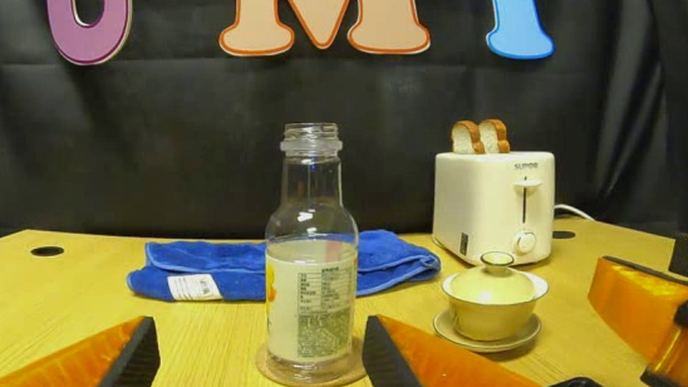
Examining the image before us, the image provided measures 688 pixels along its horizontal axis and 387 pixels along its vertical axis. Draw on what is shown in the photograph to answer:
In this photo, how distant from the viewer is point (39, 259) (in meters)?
0.454

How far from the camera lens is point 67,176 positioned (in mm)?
579

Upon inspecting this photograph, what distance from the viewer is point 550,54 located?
27.73 inches

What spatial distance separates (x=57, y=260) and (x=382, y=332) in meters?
0.530

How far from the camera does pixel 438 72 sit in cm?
66.5

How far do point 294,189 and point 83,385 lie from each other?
0.612 ft

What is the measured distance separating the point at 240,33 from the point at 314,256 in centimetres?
49.7

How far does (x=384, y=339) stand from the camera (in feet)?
0.472

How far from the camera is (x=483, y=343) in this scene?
0.275 metres

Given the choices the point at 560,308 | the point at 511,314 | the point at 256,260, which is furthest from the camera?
the point at 256,260

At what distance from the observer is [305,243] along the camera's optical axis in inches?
9.54

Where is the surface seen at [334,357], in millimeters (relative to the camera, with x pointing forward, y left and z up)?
(258, 2, -129)

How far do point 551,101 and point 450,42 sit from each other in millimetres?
257

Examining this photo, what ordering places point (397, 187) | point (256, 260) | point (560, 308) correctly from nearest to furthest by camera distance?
point (560, 308)
point (256, 260)
point (397, 187)

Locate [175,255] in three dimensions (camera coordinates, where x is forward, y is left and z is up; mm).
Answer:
(459, 204, -92)

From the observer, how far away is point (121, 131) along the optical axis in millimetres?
586

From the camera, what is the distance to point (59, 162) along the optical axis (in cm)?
57.0

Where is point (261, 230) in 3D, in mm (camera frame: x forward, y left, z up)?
(673, 138, -73)

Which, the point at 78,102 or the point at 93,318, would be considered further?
the point at 78,102

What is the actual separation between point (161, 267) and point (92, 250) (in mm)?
202

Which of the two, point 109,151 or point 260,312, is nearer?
point 260,312

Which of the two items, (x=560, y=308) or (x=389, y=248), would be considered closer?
(x=560, y=308)

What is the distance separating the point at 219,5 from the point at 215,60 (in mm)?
111
